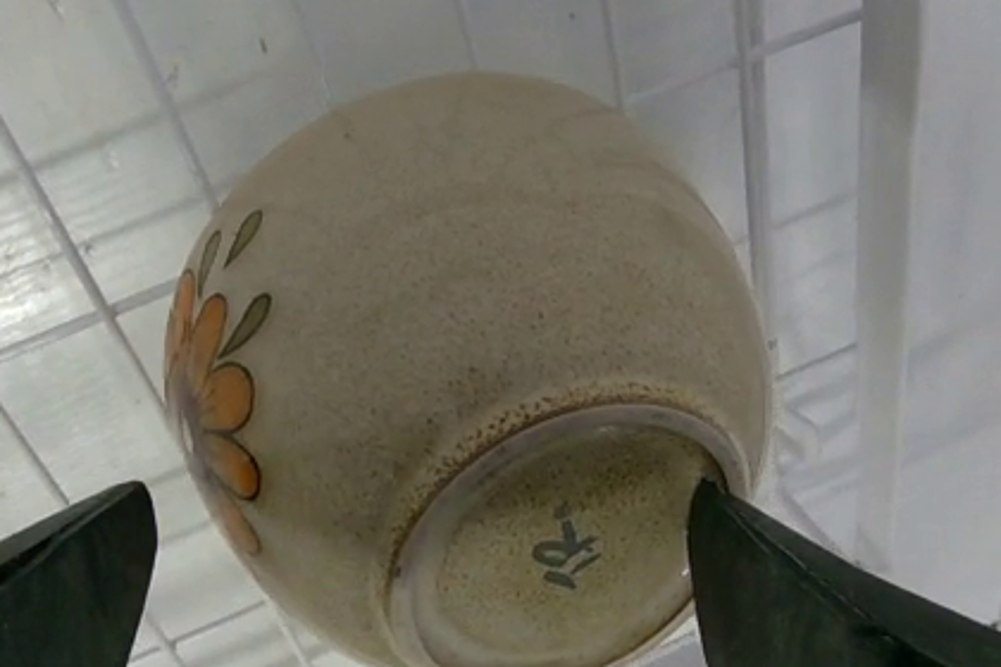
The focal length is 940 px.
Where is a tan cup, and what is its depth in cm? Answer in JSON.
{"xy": [465, 344], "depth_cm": 12.7}
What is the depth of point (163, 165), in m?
0.205
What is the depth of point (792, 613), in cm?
10.4
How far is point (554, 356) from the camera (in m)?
0.127
